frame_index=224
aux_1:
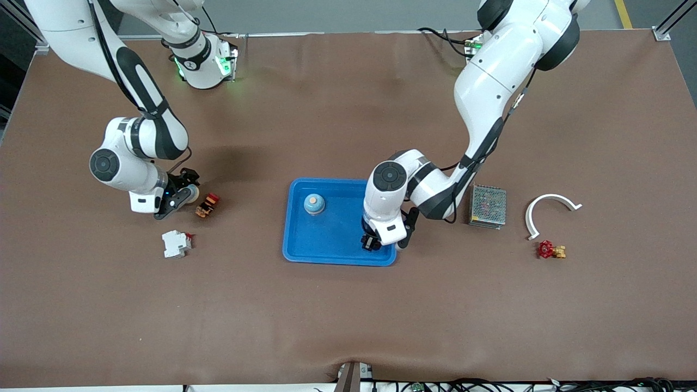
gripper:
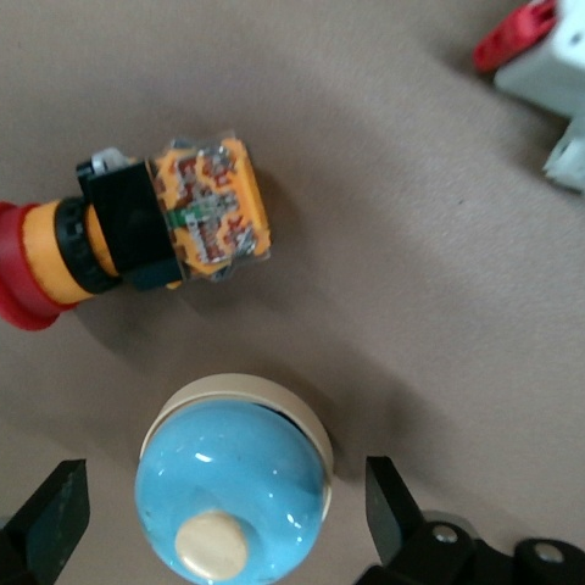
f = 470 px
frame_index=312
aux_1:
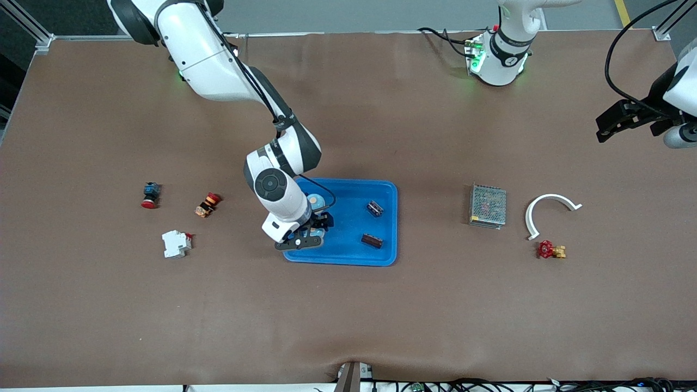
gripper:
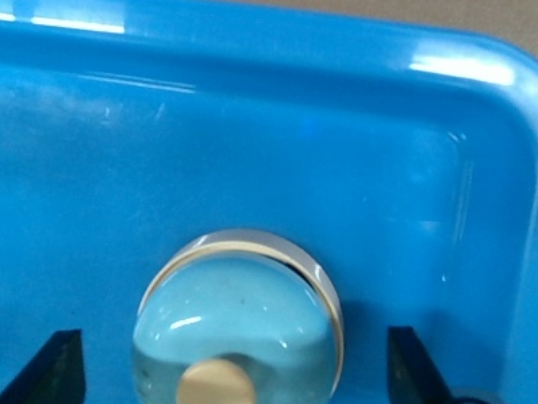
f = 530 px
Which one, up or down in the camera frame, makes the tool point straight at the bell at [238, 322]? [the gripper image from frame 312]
Up from the camera's view.

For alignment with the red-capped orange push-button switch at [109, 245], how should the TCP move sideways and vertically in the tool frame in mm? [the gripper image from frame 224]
Go 27 mm left and 77 mm up.

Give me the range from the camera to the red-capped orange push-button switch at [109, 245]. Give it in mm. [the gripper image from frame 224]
Maybe 120 mm.

